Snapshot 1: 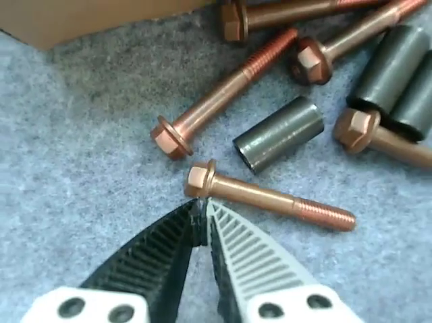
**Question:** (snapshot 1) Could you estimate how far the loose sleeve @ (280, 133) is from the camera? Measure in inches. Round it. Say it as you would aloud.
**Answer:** five inches

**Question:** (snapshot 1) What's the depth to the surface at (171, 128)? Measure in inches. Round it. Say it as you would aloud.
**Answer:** five inches

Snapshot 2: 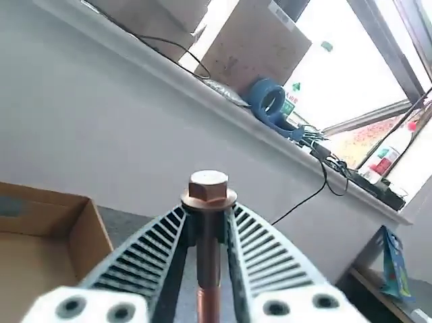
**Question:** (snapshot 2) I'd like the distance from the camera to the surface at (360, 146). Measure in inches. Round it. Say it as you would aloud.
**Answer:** fifty-six inches

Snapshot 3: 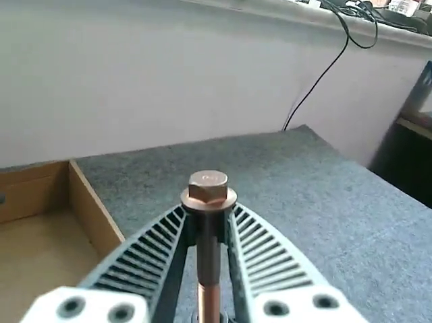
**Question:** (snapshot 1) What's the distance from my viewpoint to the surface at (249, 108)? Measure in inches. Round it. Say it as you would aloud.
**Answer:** five inches

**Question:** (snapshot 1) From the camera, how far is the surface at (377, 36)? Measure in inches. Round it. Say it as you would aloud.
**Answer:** five inches

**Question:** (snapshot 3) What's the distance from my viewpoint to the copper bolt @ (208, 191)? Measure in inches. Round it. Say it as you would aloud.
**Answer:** five inches

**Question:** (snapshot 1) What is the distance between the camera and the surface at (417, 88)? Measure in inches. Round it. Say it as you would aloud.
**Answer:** five inches

